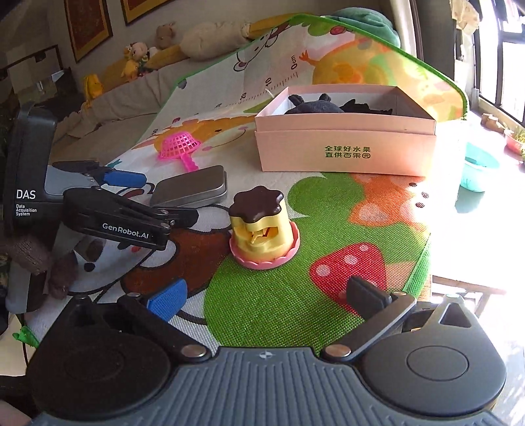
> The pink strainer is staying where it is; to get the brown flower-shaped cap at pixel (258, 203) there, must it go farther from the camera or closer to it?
farther
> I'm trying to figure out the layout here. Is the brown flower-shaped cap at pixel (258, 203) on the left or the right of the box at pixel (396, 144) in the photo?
left
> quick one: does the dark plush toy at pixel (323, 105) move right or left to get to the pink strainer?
left
